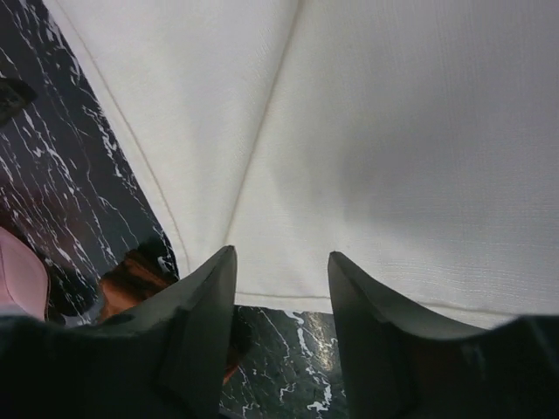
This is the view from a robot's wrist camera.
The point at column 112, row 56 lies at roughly 7.7 inches from the camera.
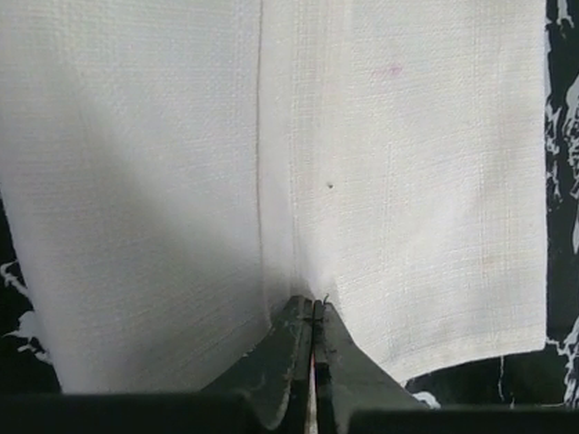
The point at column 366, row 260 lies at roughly 6.4 inches from the camera.
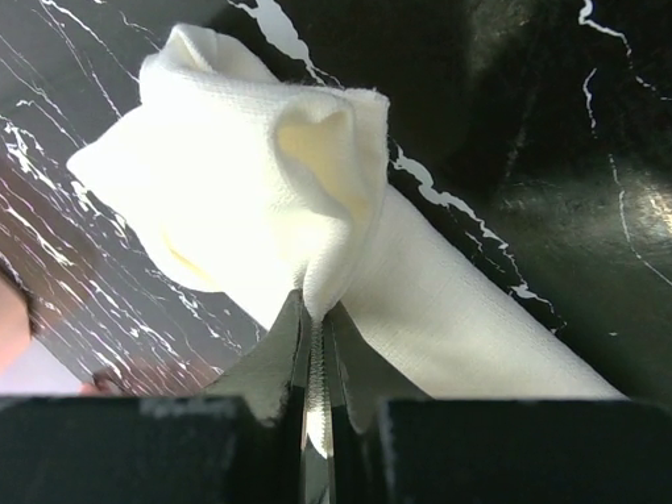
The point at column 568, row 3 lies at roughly 3.6 inches from the camera.
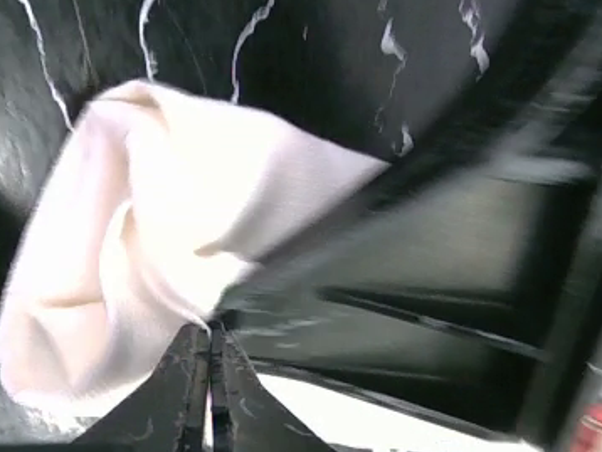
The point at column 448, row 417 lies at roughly 6.0 inches from the camera.
